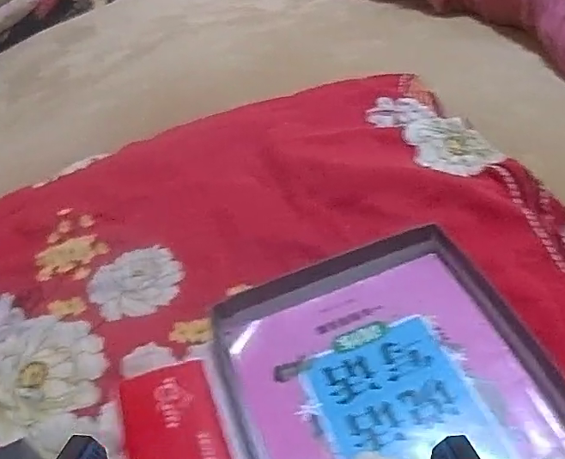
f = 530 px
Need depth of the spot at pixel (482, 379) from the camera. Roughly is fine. Approximately 38 centimetres.
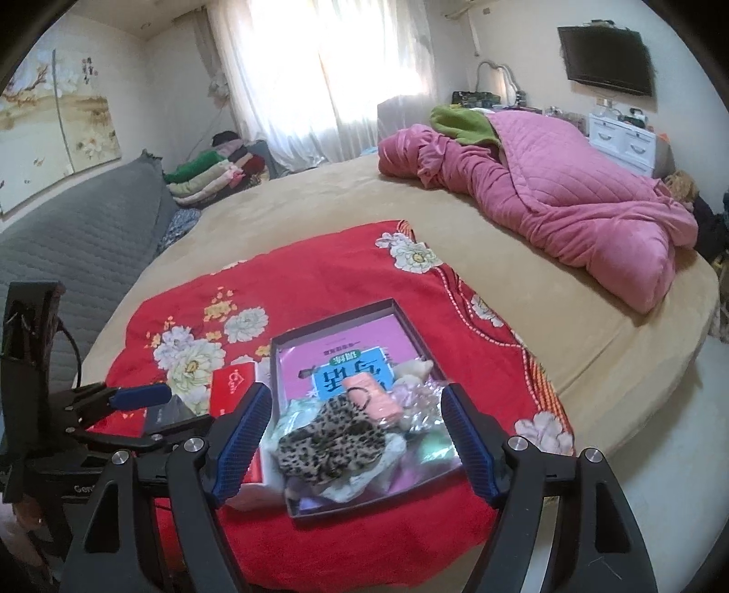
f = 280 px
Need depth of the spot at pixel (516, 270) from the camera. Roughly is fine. Approximately 52 centimetres.
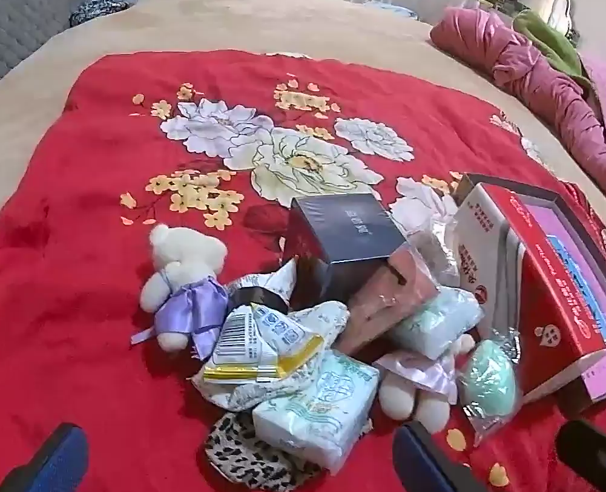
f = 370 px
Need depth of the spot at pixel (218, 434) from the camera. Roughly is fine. Approximately 18 centimetres.
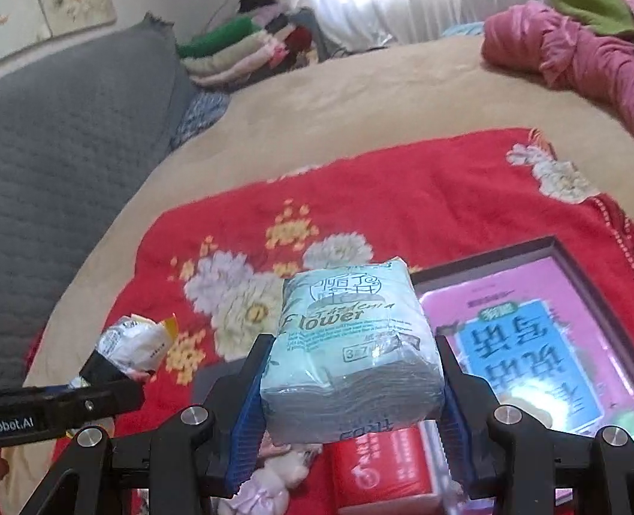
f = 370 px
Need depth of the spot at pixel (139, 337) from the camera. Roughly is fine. Approximately 20 centimetres.
